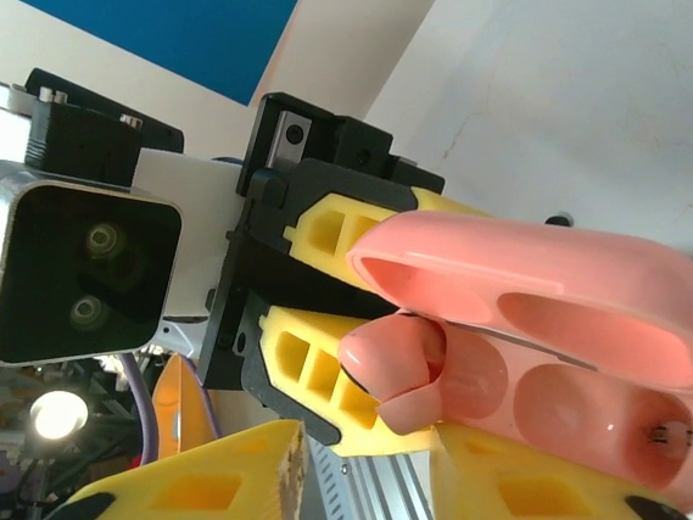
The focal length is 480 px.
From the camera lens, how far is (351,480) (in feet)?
1.499

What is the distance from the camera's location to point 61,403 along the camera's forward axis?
3.892 feet

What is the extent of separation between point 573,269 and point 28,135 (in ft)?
0.402

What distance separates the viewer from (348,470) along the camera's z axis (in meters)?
0.464

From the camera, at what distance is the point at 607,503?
0.196ft

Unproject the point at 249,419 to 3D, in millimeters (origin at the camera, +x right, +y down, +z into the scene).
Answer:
(-136, 224, 666)

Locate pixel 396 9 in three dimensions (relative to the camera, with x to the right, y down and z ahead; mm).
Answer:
(67, -333, 636)

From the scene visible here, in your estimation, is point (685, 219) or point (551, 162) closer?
point (685, 219)

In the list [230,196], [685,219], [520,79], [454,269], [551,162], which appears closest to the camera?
[454,269]

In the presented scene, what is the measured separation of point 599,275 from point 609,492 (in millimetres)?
31

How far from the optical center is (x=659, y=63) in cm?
31.0

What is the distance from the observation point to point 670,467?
0.068m

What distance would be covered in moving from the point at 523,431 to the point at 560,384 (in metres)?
0.010

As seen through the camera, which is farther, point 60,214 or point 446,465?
point 60,214

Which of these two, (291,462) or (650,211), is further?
(650,211)

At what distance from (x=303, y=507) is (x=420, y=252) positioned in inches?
20.59

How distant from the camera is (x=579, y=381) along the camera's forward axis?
75mm

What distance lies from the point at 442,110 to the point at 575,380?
464mm

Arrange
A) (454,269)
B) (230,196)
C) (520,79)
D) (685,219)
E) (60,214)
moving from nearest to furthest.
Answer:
(454,269) < (60,214) < (230,196) < (685,219) < (520,79)

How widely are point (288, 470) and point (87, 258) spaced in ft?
0.226

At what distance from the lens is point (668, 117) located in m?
0.295

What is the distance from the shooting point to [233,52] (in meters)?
0.617

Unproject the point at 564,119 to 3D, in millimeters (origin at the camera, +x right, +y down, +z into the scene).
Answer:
(168, -108, 363)
